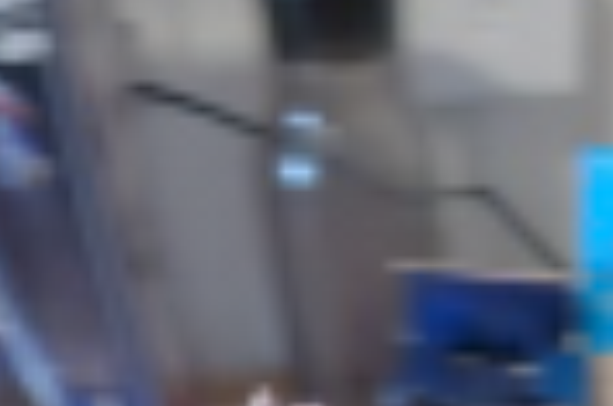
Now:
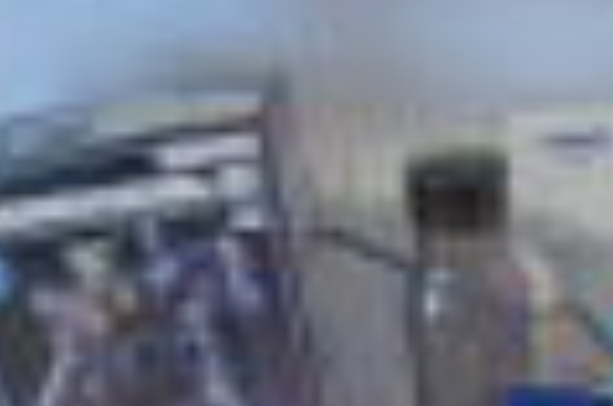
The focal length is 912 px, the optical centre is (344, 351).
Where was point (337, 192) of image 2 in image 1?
[165, 42]
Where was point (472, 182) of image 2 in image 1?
out of view
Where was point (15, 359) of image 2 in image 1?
out of view
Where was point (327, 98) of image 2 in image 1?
out of view
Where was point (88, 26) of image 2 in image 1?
out of view
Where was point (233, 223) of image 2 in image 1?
out of view
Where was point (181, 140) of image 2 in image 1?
out of view
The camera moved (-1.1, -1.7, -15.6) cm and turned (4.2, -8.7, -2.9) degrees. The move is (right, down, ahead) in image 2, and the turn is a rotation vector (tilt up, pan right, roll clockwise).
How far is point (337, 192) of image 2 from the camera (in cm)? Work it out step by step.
In image 1: (165, 42)
Lens distortion: too large to triangulate
Depth ~ 62.2 cm
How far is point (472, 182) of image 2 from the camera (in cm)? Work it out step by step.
In image 1: out of view, so can't triangulate
Depth ~ 45.4 cm
